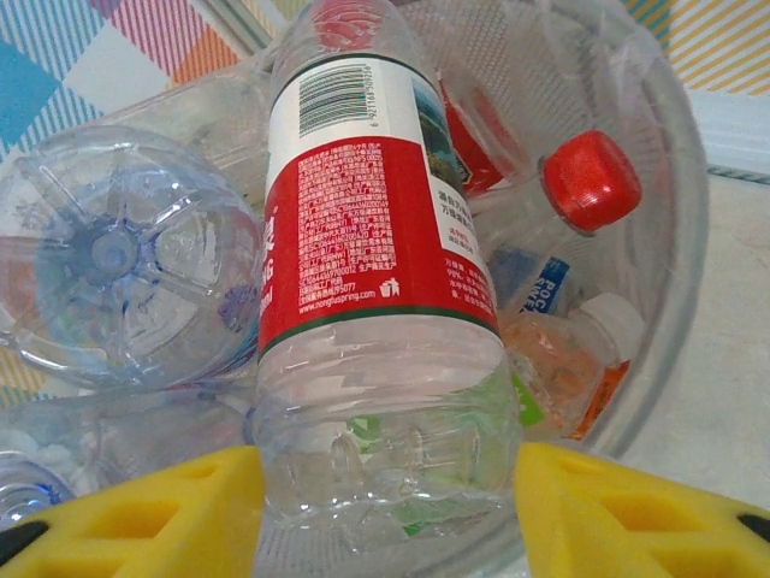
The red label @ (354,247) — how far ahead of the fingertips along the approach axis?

1.3 inches.

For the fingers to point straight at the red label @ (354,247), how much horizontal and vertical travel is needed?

0.3 inches to the left, then 1.3 inches up.

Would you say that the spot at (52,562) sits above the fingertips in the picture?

No.

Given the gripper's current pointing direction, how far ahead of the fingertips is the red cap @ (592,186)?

3.1 inches.

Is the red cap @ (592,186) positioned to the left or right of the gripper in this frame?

Right.

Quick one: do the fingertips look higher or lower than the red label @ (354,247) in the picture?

Lower.

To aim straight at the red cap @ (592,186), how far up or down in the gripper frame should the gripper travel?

1.5 inches up.

